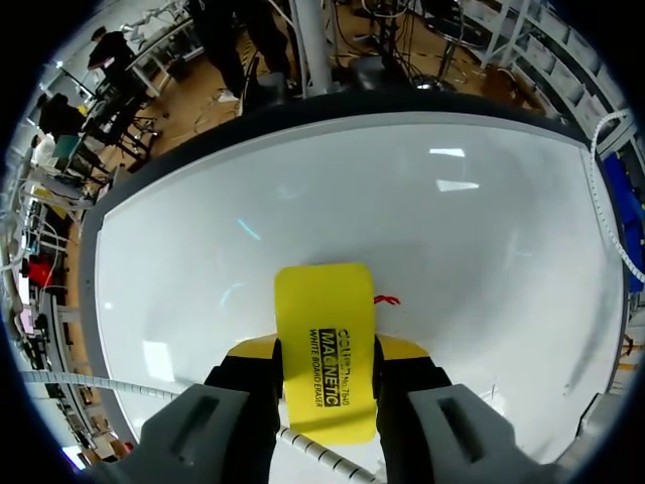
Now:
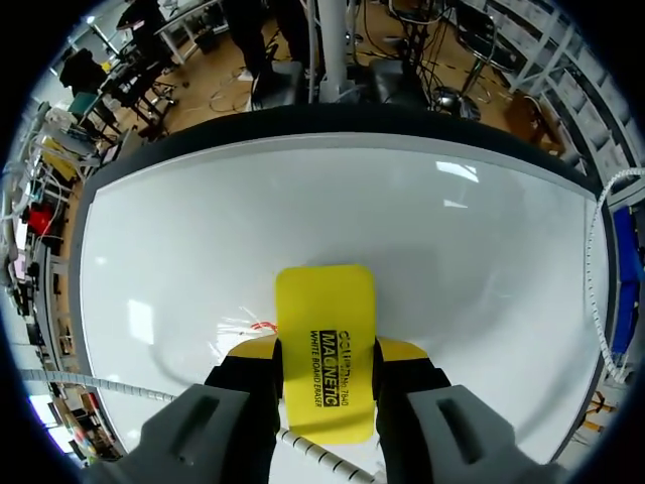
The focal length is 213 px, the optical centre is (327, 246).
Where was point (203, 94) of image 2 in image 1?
[185, 121]
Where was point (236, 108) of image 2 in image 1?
hidden
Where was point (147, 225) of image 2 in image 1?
[187, 228]
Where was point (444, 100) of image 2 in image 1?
[425, 86]
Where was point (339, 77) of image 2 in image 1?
[324, 79]
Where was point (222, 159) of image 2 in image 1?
[277, 142]
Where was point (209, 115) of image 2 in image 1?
hidden
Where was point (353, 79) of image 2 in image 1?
[337, 80]
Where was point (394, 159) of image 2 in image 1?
[444, 129]
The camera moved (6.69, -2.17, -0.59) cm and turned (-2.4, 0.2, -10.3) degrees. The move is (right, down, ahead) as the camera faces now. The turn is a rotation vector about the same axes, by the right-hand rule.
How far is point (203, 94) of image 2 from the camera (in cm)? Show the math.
Match in image 1: (185, 121)
Lens distortion: too large to triangulate
Depth by eye ≈ 125.0 cm
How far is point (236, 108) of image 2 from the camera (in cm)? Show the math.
Match in image 1: hidden, so can't triangulate
Depth by eye ≈ 115.4 cm
